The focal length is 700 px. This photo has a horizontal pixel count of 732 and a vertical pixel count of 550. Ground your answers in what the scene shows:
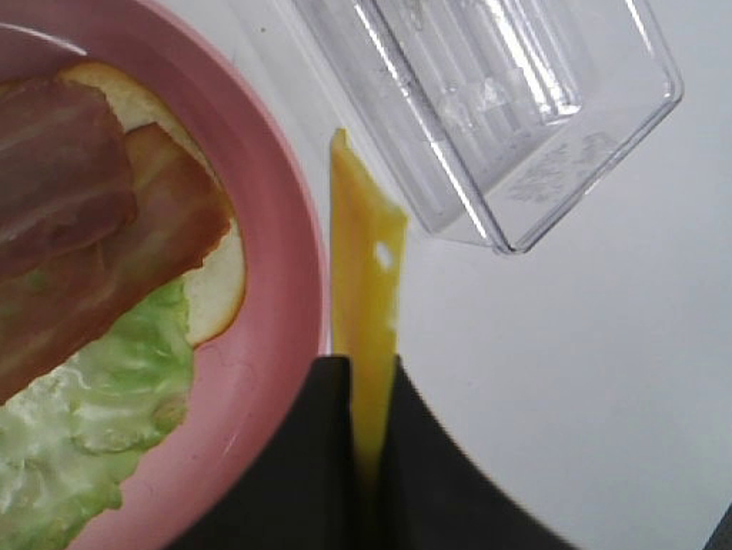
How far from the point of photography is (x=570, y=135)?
34.0 centimetres

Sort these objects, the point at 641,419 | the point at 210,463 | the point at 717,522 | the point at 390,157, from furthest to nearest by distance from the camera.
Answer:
the point at 717,522, the point at 641,419, the point at 390,157, the point at 210,463

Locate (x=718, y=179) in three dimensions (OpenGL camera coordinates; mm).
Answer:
(210, 57, -425)

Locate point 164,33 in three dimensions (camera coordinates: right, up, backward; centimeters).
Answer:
(-6.3, 7.5, -21.5)

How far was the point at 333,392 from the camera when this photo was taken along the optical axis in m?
0.103

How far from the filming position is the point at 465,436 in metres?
0.325

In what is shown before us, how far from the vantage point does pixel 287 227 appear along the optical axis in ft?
0.810

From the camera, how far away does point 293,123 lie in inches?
10.72

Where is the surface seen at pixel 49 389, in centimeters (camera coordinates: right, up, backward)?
(-8.9, -3.2, -20.0)

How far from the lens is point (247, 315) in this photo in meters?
0.249

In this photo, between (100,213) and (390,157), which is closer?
(100,213)

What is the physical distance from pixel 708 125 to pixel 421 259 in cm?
22.4

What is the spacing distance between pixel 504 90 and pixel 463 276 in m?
0.091

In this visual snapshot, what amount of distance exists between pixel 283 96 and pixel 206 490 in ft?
0.477

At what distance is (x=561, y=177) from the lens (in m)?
0.304

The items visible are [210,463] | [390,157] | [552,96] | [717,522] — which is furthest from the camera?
[717,522]

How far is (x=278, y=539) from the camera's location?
0.070m

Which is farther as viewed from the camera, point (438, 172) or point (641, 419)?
point (641, 419)

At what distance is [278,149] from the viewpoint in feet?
0.764

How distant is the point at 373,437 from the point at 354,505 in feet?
0.040

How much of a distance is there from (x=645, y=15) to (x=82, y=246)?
0.257 metres

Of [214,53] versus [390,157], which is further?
[390,157]

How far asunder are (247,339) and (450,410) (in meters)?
0.111
